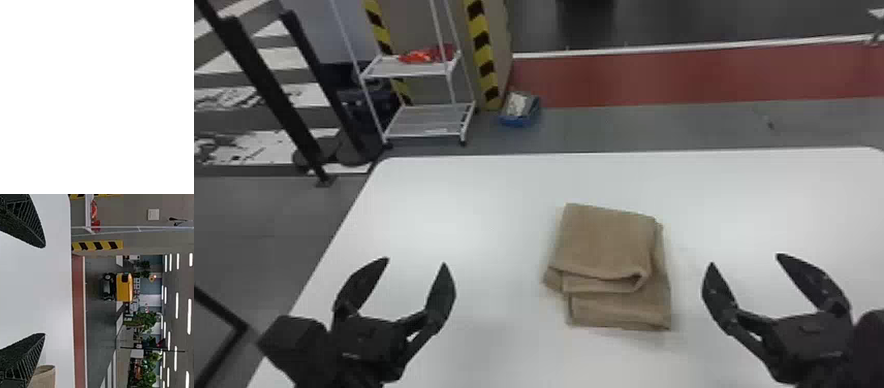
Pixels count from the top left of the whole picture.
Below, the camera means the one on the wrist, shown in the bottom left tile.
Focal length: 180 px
Measured from the camera, the spot at pixel (x=52, y=218) is 0.51 m away.
A string stretched from the spot at pixel (x=149, y=290) to the towel at (x=44, y=377) would measure 9.82 m.
The towel at (x=44, y=377) appears at a camera distance of 0.41 m.
When the spot at pixel (x=171, y=312) and the spot at pixel (x=181, y=251) are compared by distance to the camera, the closer is the spot at pixel (x=181, y=251).
In the real scene, the spot at pixel (x=44, y=309) and the spot at pixel (x=148, y=236) are separated by 1.82 m, point to point.
